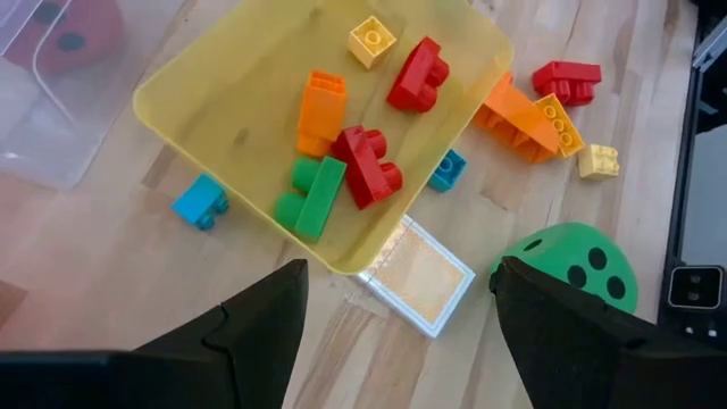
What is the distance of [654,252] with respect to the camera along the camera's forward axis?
395mm

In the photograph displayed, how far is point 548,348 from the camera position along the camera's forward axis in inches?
3.03

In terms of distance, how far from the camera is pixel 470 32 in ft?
1.092

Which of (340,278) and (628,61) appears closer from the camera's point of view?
(340,278)

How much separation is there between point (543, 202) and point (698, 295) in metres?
0.168

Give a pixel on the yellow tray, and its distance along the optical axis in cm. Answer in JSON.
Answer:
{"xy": [227, 114], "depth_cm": 30.7}

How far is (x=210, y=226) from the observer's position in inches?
10.96

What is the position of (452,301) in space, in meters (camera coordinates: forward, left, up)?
(0.303, -0.071, -0.077)

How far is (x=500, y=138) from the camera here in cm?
37.1

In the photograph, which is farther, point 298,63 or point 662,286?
point 662,286

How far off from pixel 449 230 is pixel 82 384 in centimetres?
31.8

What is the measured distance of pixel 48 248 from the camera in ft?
0.832

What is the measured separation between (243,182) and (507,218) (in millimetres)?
245

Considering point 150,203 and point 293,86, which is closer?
point 150,203

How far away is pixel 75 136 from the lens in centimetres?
27.3

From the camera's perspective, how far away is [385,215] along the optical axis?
0.308 metres

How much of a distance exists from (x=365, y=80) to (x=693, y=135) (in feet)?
1.385

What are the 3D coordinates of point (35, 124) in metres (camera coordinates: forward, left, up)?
(0.268, 0.244, 0.062)
